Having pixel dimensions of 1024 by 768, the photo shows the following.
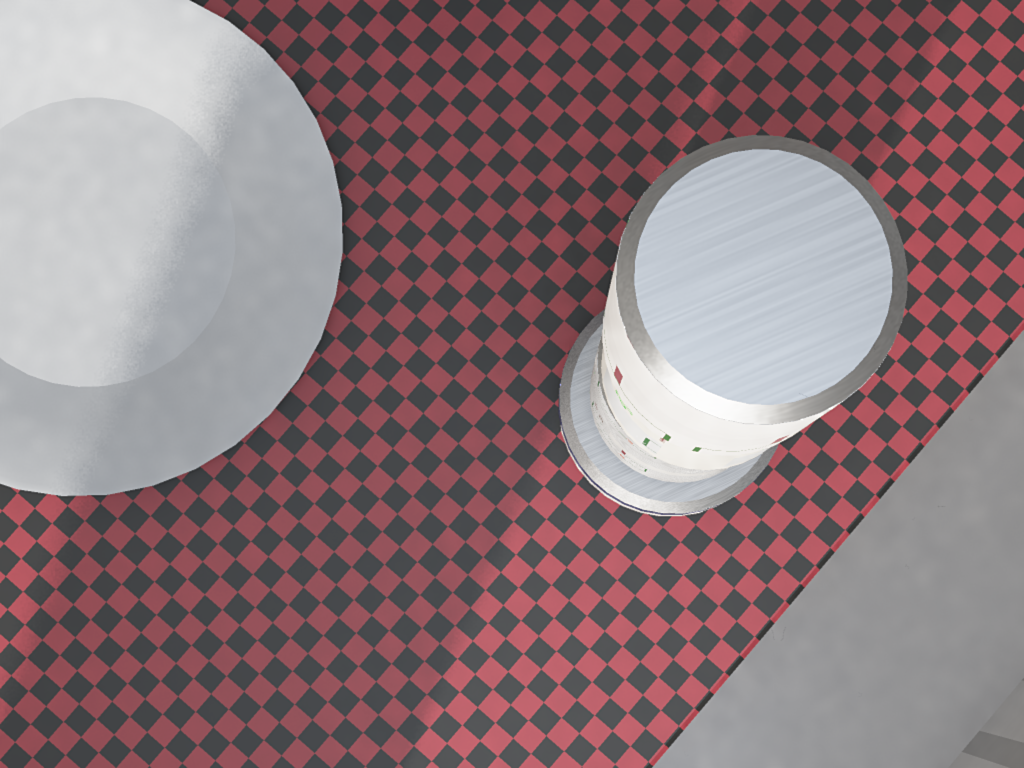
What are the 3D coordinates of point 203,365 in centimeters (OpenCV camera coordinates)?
(-11.8, -0.7, 95.6)

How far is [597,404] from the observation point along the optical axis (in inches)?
33.91

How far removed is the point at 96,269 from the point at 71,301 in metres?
0.016

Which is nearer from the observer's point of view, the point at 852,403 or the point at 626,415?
the point at 626,415

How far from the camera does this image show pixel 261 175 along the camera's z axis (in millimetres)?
960

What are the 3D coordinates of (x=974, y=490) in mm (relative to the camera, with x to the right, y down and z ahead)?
(290, 67, 1567)

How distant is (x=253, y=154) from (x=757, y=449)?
14.06 inches

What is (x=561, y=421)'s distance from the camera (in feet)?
3.054

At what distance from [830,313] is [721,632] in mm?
408

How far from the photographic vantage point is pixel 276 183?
3.145 feet

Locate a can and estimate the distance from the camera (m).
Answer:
(751, 294), 0.561 m

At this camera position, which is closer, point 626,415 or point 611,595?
point 626,415

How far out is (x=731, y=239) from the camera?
0.562 metres

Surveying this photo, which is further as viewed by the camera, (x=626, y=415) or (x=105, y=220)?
(x=105, y=220)

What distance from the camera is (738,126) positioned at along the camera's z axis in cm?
97.1

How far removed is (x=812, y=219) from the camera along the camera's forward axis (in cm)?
56.2

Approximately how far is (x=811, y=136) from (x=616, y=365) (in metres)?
0.357

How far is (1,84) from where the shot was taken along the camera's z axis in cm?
96.5
